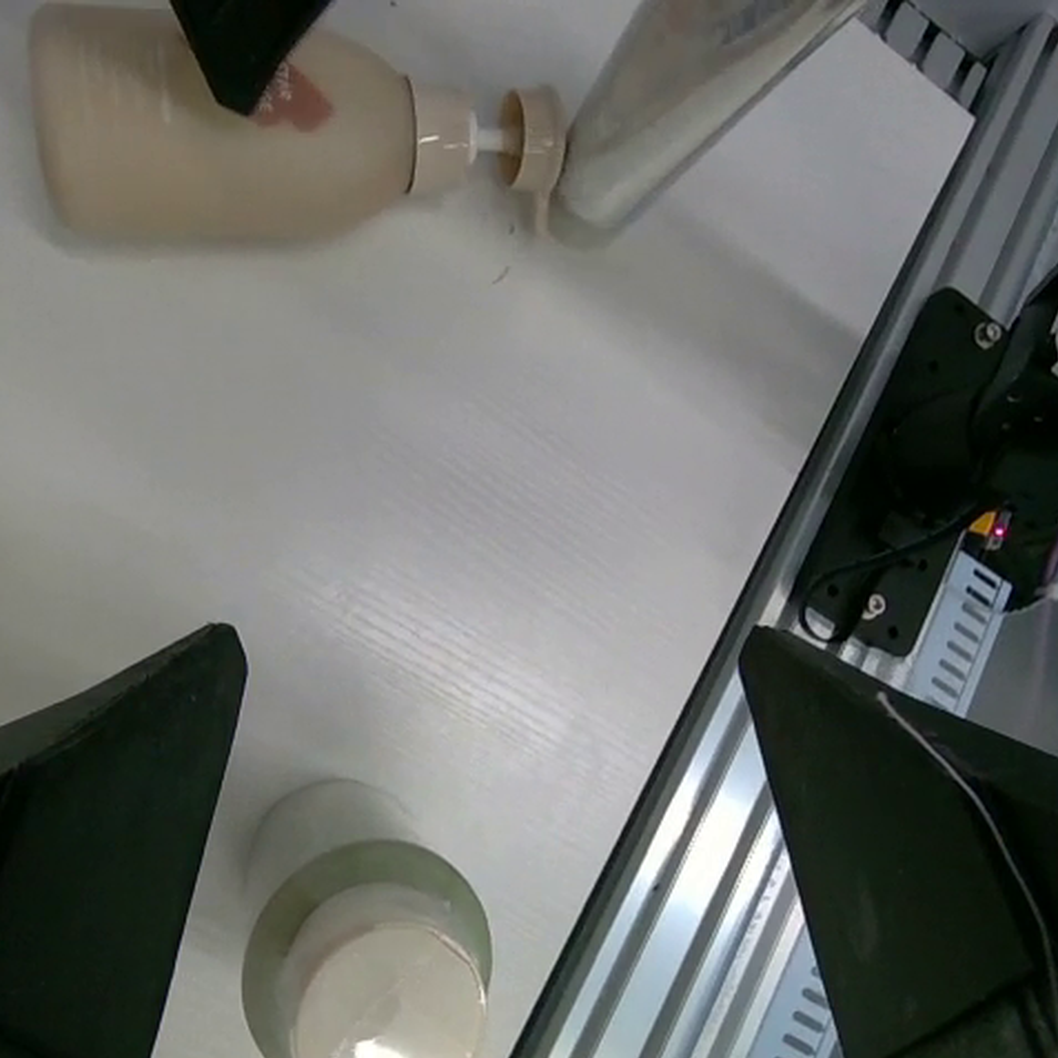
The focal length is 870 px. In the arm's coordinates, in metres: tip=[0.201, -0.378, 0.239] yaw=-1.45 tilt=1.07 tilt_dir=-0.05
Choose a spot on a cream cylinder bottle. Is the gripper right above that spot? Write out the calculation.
Cream cylinder bottle: pixel (344, 138)
Where the gripper would land: (348, 676)
Offset right in the image: about -0.017 m
Offset up in the image: about 0.209 m
Image right, in the arm's axes = (cos(yaw), sin(yaw)) = (cos(-1.45), sin(-1.45)) = (0.121, -0.993)
Image up, in the arm's axes = (-sin(yaw), cos(yaw)) = (0.993, 0.121)
Move = offset right * image right + offset up * image up = -0.017 * (0.121, -0.993) + 0.209 * (0.993, 0.121) = (0.205, 0.042) m
New position = tip + move = (0.201, -0.378) + (0.205, 0.042) = (0.406, -0.336) m
Length of the move = sqrt(0.205^2 + 0.042^2) = 0.209 m
Lined up (within 0.02 m)? 0.209 >= 0.02, so no
